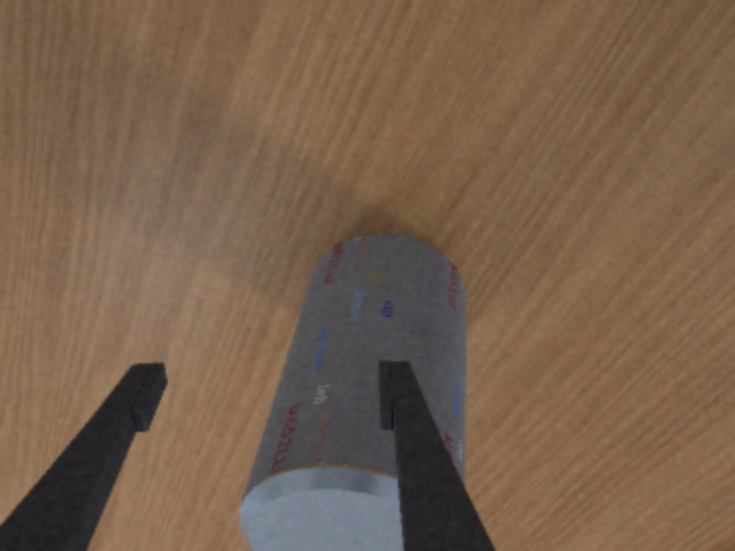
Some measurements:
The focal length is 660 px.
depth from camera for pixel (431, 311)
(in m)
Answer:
roughly 0.23 metres
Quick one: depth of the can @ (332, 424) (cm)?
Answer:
roughly 18 centimetres
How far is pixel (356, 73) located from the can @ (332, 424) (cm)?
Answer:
roughly 12 centimetres
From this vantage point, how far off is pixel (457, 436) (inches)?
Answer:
roughly 8 inches
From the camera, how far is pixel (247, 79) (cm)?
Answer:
roughly 24 centimetres
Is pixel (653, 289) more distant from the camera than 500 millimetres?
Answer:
nope
